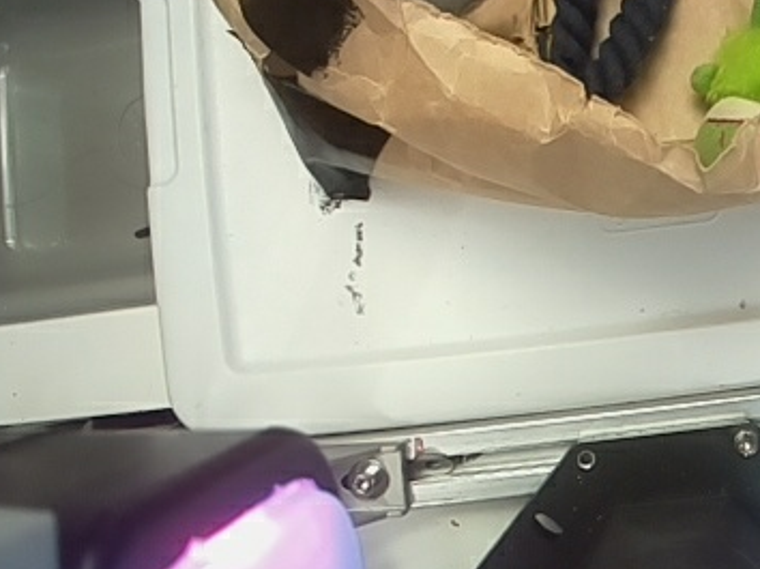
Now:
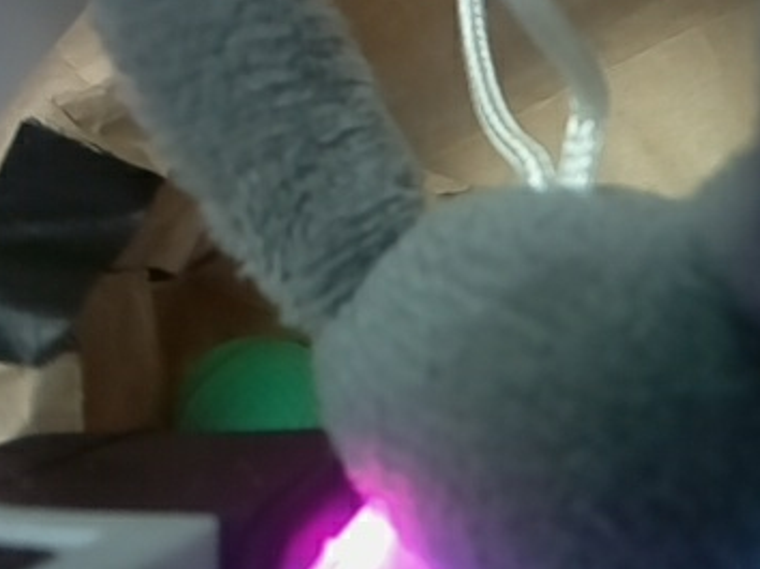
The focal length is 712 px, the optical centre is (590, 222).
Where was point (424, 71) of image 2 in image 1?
out of view
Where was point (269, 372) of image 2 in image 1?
out of view
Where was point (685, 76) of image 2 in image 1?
out of view
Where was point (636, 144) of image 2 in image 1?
out of view
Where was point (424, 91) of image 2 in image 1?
out of view
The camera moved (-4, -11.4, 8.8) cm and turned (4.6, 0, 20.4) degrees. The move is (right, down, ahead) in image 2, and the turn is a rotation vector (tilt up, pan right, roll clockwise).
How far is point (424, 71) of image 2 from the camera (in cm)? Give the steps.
Same point in image 1: out of view, so can't triangulate
Estimated depth: about 20.7 cm
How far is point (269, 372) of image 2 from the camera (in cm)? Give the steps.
Same point in image 1: out of view, so can't triangulate
Estimated depth: about 18.1 cm
